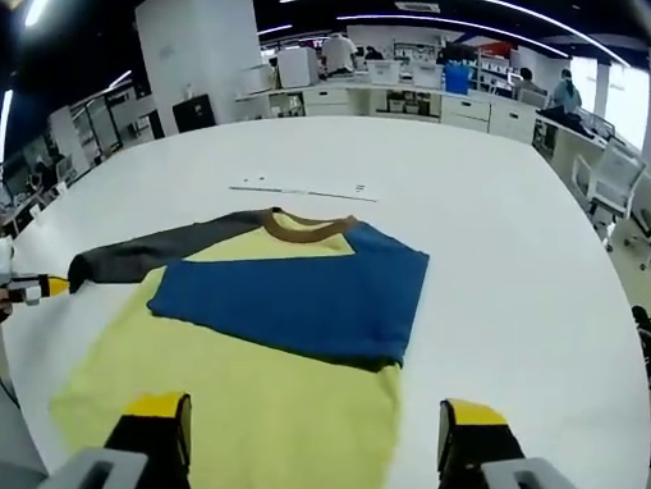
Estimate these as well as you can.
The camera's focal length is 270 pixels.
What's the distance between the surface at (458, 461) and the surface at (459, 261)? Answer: 27.4 cm
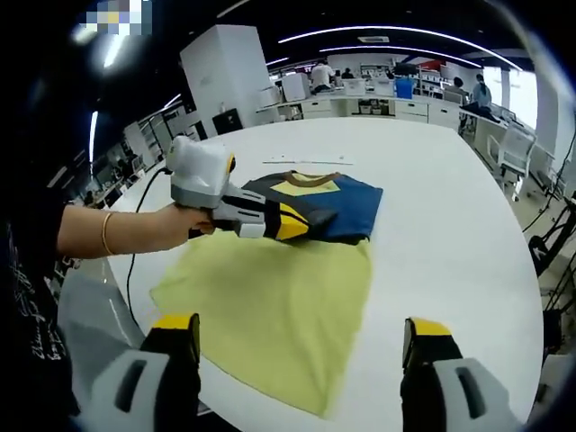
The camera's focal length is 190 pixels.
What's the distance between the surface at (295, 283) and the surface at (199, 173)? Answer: 18.1 cm
